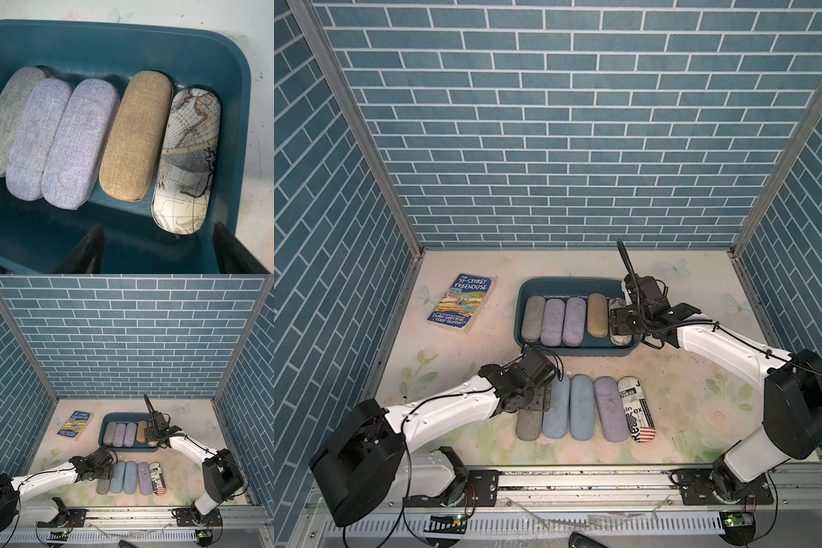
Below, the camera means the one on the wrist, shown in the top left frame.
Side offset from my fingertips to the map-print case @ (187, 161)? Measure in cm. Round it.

4 to the right

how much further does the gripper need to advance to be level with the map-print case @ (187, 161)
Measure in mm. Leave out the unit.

81

